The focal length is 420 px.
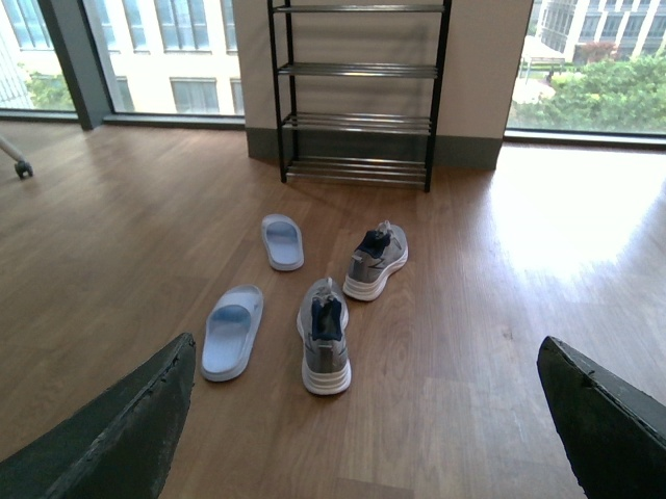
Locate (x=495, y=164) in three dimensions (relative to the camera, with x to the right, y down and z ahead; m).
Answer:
(0.621, -0.343, 1.577)

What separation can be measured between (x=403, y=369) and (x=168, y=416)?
71.0 centimetres

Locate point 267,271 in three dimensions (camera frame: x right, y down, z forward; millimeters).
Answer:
(-159, 43, 1012)

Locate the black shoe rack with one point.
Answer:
(357, 93)

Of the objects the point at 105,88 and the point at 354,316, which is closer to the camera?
the point at 354,316

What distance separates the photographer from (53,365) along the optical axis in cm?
76.6

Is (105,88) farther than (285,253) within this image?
Yes

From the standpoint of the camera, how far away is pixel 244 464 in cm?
61.1

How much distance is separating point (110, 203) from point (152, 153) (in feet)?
1.654

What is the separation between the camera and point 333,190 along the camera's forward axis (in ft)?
4.667

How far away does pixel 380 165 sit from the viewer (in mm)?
1630

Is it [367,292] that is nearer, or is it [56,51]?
[367,292]

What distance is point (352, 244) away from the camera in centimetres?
111.7

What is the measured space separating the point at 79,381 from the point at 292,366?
0.382 m

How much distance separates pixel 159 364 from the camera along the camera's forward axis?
0.278ft

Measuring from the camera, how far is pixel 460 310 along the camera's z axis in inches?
34.99

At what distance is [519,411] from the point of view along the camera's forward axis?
2.226 ft

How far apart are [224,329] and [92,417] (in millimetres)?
778
